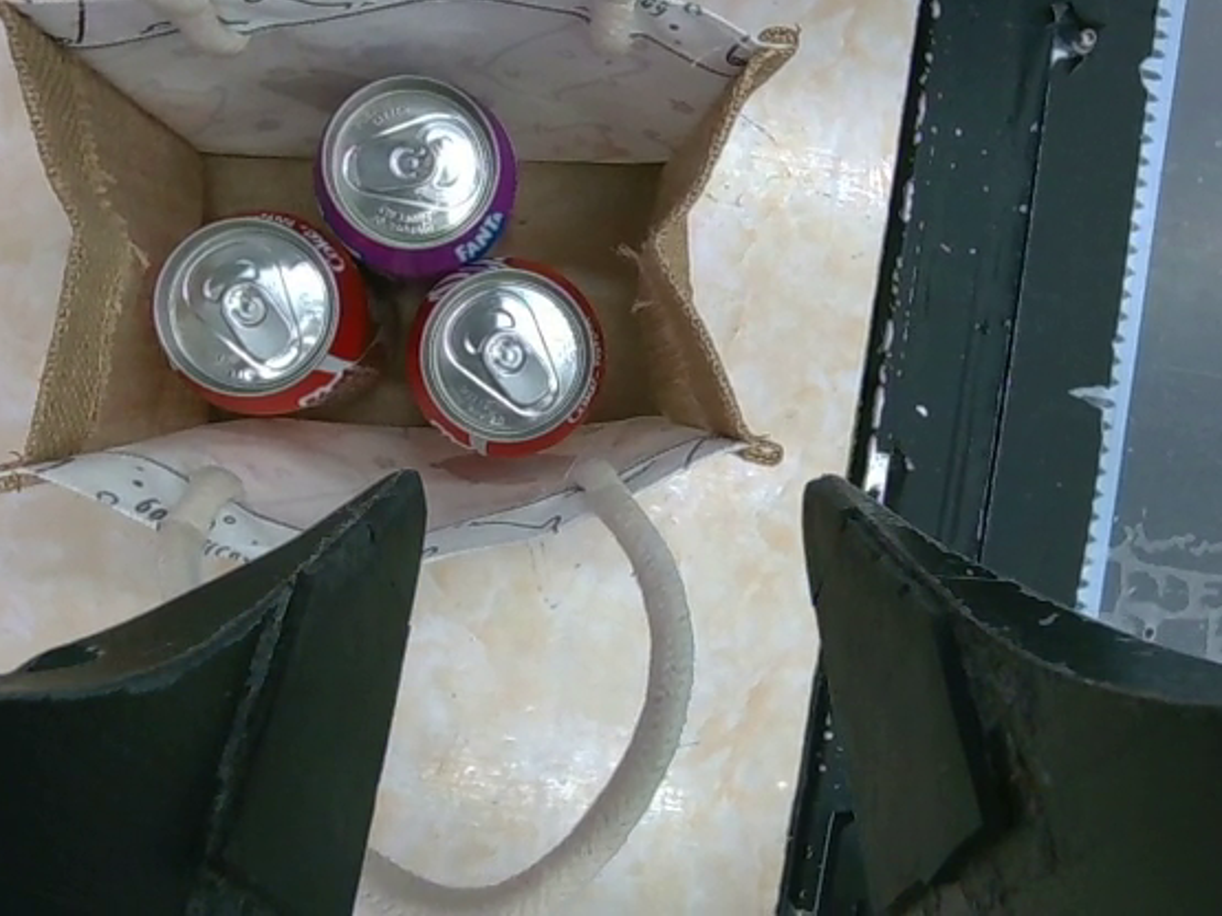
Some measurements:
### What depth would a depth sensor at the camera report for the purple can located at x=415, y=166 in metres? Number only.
0.264

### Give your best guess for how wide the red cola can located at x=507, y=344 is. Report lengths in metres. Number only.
0.060

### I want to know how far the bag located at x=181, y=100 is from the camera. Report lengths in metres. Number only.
0.287

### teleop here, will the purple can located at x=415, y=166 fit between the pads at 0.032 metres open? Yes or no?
no

